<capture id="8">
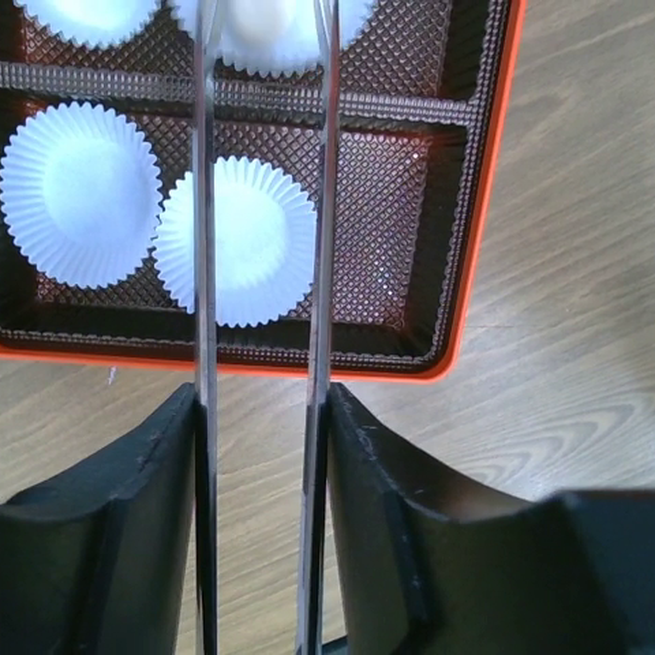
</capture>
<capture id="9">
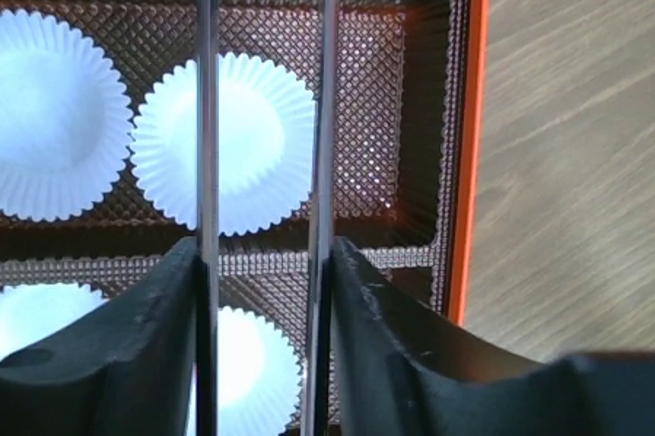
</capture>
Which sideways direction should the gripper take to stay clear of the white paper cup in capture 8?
right
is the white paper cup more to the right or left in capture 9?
left
